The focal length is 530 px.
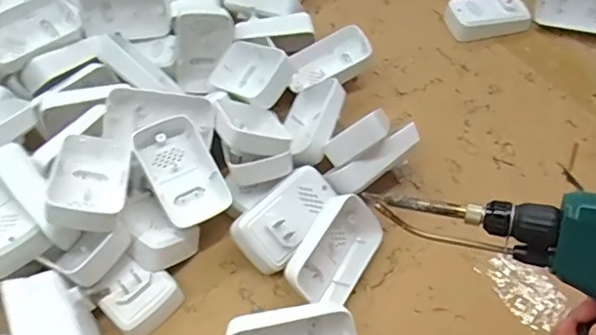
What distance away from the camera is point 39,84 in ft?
1.802

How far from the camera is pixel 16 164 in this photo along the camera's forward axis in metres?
0.431

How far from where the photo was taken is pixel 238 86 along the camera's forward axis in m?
0.562

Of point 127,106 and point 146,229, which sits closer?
point 146,229

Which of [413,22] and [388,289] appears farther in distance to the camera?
[413,22]

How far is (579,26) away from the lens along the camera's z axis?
0.640 m

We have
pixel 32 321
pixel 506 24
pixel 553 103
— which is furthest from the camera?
pixel 506 24

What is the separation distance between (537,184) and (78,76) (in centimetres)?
47.2

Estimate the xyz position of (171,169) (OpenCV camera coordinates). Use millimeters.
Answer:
(-114, 2, 478)

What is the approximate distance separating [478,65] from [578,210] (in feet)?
1.216

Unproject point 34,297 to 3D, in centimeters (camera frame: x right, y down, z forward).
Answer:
(-19.5, 9.6, 39.3)

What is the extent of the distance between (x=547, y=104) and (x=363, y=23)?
0.778 ft

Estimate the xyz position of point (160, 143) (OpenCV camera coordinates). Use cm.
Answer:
(-12.4, -2.1, 47.9)

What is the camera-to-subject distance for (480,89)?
0.576 m

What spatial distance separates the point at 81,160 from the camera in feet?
1.520

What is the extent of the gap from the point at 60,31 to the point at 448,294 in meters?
0.484

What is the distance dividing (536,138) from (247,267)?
316 millimetres

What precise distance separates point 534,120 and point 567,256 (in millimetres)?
309

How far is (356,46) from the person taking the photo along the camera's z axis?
0.574 meters

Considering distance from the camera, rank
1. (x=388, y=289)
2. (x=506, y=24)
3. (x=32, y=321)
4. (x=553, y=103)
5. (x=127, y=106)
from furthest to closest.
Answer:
(x=506, y=24)
(x=553, y=103)
(x=127, y=106)
(x=388, y=289)
(x=32, y=321)

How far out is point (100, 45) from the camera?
54.4cm

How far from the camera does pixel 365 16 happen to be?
668mm

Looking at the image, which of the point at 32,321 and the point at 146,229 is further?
the point at 146,229
